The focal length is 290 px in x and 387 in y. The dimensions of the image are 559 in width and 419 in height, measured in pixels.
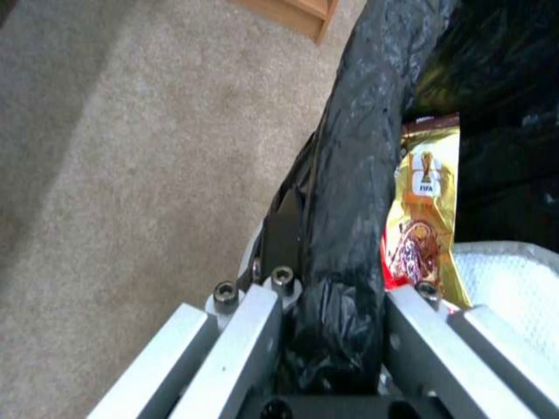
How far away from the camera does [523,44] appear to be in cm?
16.0

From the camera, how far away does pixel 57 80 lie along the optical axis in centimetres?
50.4

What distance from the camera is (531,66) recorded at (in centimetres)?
16.4

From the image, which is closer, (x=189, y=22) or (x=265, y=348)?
(x=265, y=348)

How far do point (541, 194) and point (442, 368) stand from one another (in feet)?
0.696

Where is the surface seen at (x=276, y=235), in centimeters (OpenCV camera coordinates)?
(-0.1, 0.8, 11.8)

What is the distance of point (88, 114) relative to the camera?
503 millimetres

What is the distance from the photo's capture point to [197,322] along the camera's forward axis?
8.0 cm

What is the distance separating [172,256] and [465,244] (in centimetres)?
40.8

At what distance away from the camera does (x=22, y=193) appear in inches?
16.90

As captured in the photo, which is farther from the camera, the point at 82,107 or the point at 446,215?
the point at 82,107

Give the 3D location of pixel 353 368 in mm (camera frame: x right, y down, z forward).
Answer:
(20, 32, 76)

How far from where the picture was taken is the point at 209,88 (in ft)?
1.983

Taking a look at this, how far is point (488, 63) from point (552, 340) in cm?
14.4

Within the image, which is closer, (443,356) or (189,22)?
(443,356)

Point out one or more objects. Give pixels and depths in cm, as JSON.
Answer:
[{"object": "gold wrapper", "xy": [427, 216], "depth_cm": 21.2}]

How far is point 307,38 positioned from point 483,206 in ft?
2.064

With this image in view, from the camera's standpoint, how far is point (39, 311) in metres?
0.388
